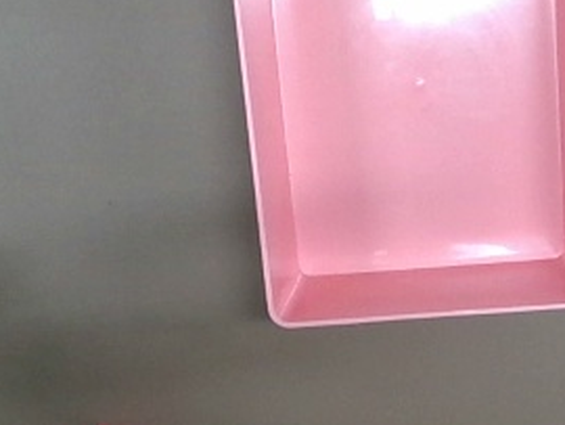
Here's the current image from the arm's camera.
From the lens, the pink tray at pixel (419, 74) is about 0.635 m away.
The estimated depth of the spot at pixel (517, 352) from the camera is 0.667 m.
The estimated depth of the spot at pixel (536, 243) from the camera is 0.647 m.
The segment joining the pink tray at pixel (419, 74) and the spot at pixel (185, 7) has a length of 0.192 m.
Taking depth into account, the spot at pixel (536, 243) and the spot at pixel (367, 53) are 0.207 m apart.
